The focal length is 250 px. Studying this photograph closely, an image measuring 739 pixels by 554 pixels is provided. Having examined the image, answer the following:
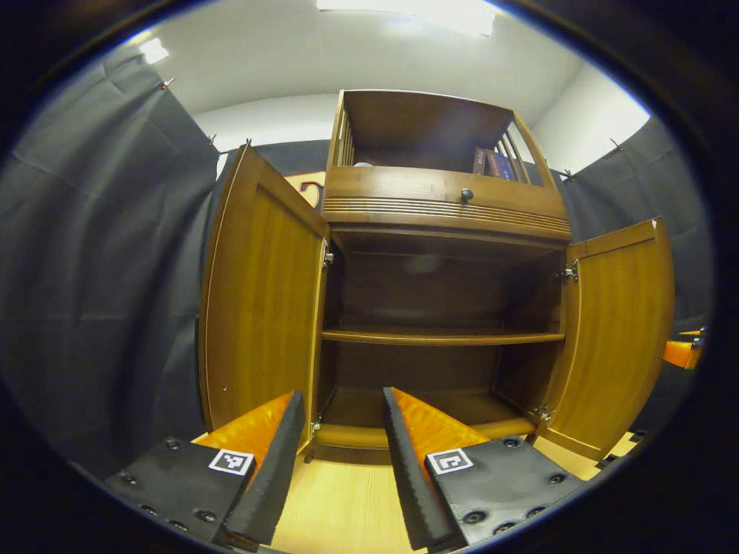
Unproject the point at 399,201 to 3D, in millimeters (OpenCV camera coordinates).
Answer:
(61, -169, 462)

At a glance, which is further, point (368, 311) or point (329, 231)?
point (368, 311)

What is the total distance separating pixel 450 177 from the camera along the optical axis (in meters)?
0.474

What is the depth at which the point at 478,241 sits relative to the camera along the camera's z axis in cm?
46.9

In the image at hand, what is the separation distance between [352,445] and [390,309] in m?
0.494

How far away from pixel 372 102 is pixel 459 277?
744 millimetres

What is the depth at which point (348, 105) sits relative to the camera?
0.661m

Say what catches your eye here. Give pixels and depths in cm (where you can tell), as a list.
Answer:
- wooden shoe cabinet [444,208]: 45.8 cm
- light wood floor [344,500]

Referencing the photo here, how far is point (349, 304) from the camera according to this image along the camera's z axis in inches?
31.19

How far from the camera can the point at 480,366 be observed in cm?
76.2

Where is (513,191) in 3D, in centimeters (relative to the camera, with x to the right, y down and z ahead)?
(33.3, -22.0, 46.2)

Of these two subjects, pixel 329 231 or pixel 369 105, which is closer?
pixel 329 231

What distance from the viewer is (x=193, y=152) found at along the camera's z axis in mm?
748

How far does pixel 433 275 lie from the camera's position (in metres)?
0.797

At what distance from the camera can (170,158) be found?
594 millimetres

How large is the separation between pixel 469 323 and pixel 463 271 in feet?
0.658

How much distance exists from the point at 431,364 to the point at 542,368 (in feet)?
1.262

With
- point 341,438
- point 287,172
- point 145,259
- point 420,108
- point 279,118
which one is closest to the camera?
point 341,438
